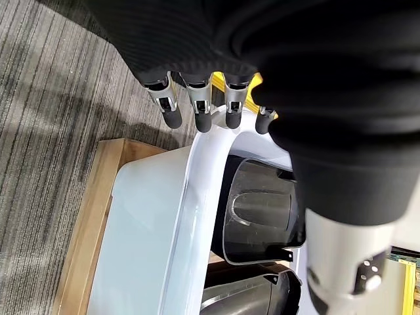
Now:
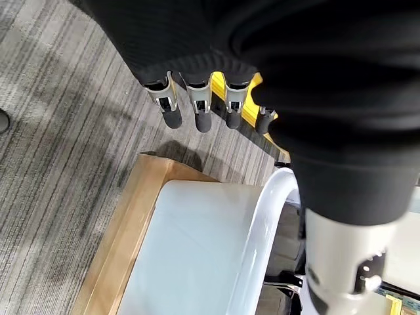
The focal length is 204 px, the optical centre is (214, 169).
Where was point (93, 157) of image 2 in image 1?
[41, 150]
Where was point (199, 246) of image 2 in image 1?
[145, 231]
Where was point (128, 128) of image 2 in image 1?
[80, 113]
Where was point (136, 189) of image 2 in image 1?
[96, 180]
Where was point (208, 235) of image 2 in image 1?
[153, 215]
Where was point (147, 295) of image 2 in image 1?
[106, 299]
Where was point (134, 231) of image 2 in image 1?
[94, 227]
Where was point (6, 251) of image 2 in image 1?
out of view
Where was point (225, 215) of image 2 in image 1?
[169, 186]
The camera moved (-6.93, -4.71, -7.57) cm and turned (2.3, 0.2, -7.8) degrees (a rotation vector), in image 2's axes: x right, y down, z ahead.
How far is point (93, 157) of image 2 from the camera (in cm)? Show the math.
In image 1: (41, 150)
Lens distortion: small
Without the rotation = (41, 150) rotated by (-2.3, -0.2, 7.8) degrees = (44, 135)
Disparity in x = 44 − 93 = -49 px
Pixels from centre = 44 − 214 = -170 px
Depth = (focal length × move right − pixels from centre × move ahead) / disparity = (204 × (-6.93) − (-170) × (-7.57)) / (-49) = (-1413.72 − 1286.9) / (-49) = -2700.62 / (-49) = 55.1 cm
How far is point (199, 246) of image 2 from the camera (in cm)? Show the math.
In image 1: (145, 231)
Lens distortion: small
Without the rotation = (145, 231) rotated by (-2.3, -0.2, 7.8) degrees = (135, 230)
Disparity in x = 135 − 199 = -64 px
Pixels from centre = 135 − 214 = -79 px
Depth = (focal length × move right − pixels from centre × move ahead) / disparity = (204 × (-6.93) − (-79) × (-7.57)) / (-64) = (-1413.72 − 598.03) / (-64) = -2011.75 / (-64) = 31.4 cm
